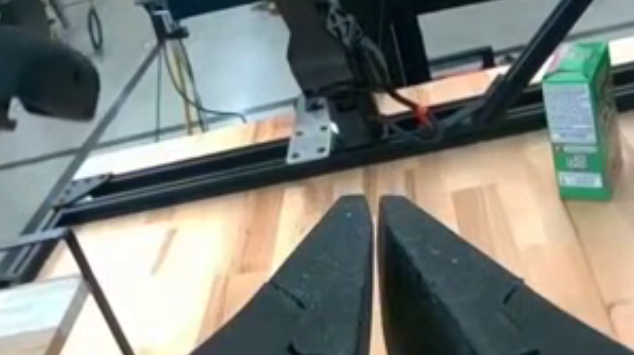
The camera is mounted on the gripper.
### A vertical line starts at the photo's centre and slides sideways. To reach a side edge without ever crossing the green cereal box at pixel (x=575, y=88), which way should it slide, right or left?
Left

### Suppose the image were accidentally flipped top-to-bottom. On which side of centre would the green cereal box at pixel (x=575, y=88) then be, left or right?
Right

